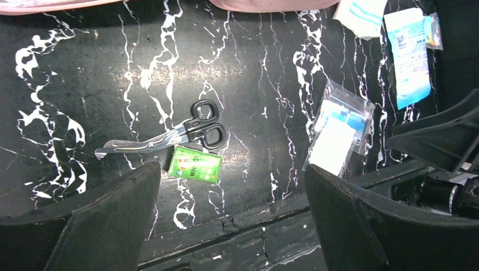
left/right shift for the green packet:
left: 1.7 inches
left/right shift for the scissors:
left: 2.0 inches
the green packet depth (from camera):
11.1 inches
